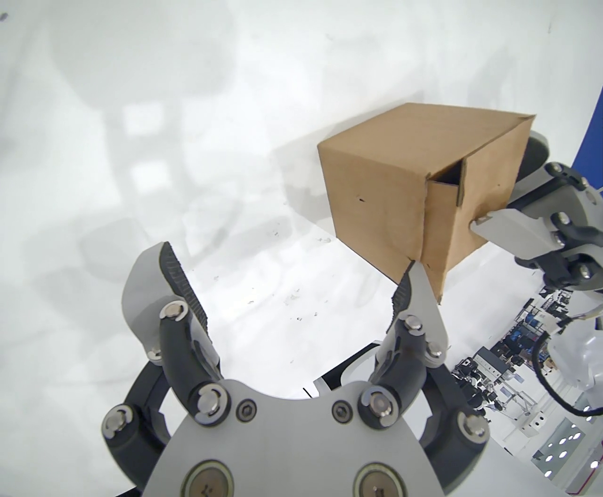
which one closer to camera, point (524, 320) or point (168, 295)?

point (168, 295)

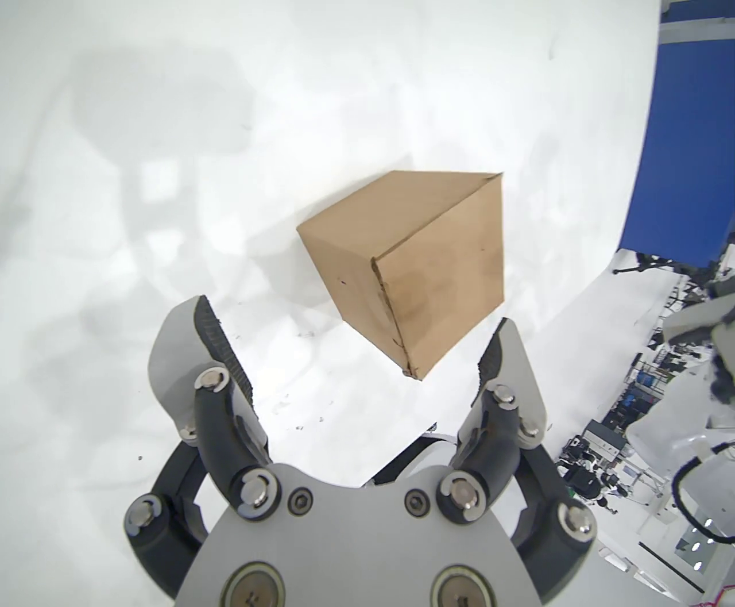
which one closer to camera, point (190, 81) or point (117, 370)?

point (190, 81)

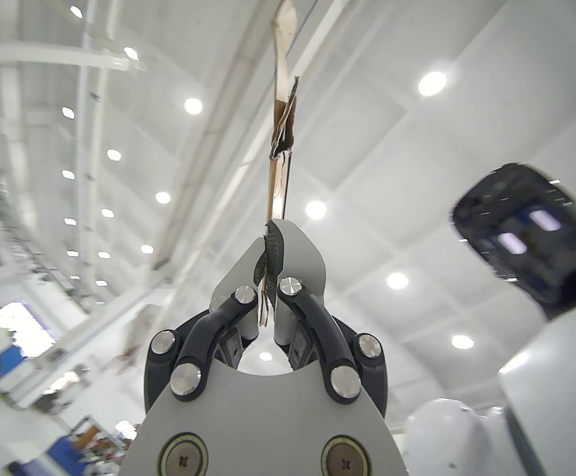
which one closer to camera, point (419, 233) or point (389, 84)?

point (389, 84)

